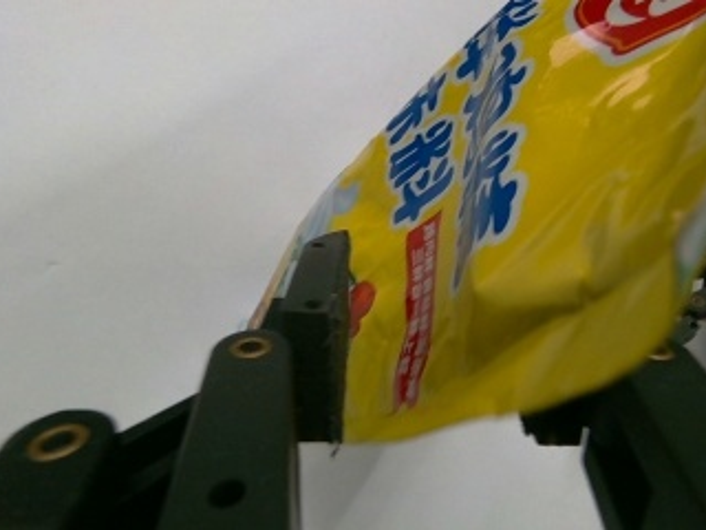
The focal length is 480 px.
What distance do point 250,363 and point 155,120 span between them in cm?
20.9

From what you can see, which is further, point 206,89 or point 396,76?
point 396,76

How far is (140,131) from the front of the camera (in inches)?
9.25

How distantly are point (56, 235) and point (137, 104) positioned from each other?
0.271 feet

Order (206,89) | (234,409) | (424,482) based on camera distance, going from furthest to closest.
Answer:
1. (206,89)
2. (424,482)
3. (234,409)

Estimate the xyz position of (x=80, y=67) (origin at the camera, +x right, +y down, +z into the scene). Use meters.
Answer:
(-0.136, -0.098, 0.242)

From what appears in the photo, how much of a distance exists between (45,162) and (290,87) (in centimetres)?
13.5

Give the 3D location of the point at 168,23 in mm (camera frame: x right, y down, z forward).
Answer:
(-106, -139, 278)

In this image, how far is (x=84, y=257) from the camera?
196mm

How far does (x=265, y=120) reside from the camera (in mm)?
265

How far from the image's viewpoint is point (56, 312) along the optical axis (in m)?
0.18

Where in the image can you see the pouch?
(519, 221)

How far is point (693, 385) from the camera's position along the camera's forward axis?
62 millimetres

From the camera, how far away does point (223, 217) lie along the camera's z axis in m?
0.23

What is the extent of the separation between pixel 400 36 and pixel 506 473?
0.968 ft

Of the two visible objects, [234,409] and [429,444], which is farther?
[429,444]

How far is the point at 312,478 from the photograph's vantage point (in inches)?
7.19

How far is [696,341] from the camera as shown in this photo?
29.2 centimetres
